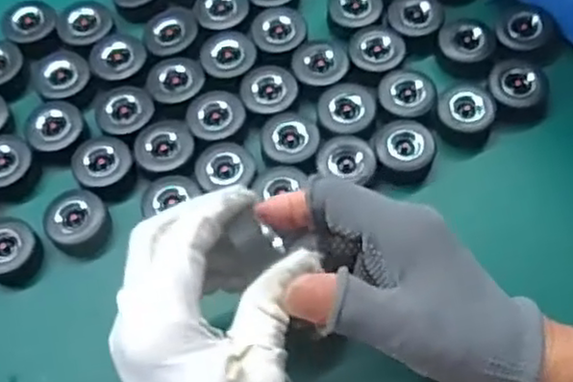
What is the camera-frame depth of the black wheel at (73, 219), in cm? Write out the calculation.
Edges: (42, 223), (111, 223)
True span parallel to the image plane ≈ 4.2 cm
Apparent span = 111 - 42 = 69 px
Focal length ≈ 680 px
Distance = focal length · true span / apparent span = 680 · 4.2 / 69 = 41.4 cm
